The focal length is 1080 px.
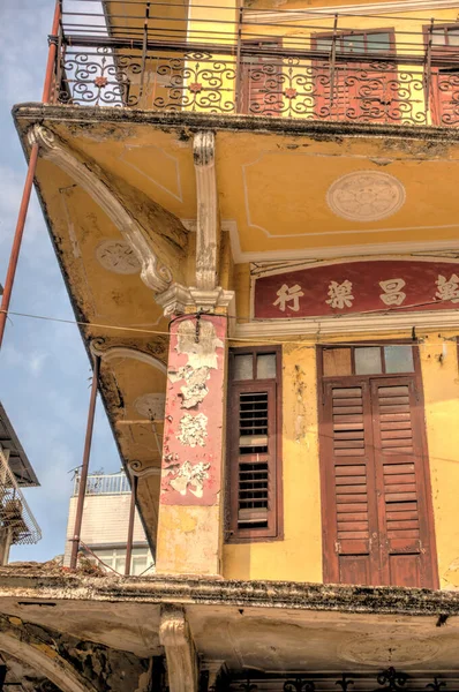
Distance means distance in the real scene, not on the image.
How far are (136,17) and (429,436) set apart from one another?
6.16m

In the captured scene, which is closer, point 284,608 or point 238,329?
point 284,608

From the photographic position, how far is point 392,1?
12.2 meters

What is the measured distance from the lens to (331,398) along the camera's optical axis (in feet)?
34.0

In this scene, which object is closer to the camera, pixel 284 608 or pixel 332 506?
pixel 284 608

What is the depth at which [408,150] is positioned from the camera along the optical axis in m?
10.2

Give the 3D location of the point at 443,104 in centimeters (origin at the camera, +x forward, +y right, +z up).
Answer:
(1142, 226, 256)

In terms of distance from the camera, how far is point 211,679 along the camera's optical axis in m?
9.03

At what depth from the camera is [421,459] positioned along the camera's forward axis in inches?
391

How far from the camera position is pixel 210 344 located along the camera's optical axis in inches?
400

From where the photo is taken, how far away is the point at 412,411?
401 inches

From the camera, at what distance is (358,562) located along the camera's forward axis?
954cm

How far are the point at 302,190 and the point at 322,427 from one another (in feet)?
7.70

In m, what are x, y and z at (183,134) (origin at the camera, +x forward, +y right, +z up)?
(10.17, -0.43, 1.99)

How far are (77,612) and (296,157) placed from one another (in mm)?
4667

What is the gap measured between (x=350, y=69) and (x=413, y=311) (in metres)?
2.50

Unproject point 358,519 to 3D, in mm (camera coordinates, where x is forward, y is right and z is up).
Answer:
(9719, 1157, -1562)

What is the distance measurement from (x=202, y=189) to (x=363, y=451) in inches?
115

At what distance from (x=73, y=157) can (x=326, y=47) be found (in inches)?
136

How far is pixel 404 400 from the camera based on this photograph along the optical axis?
10.3 meters
